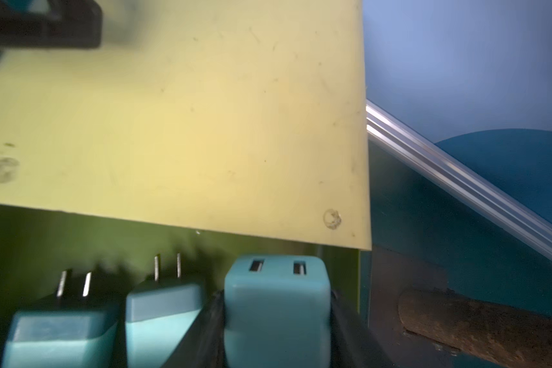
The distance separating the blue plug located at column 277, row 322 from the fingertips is 1.5 centimeters.
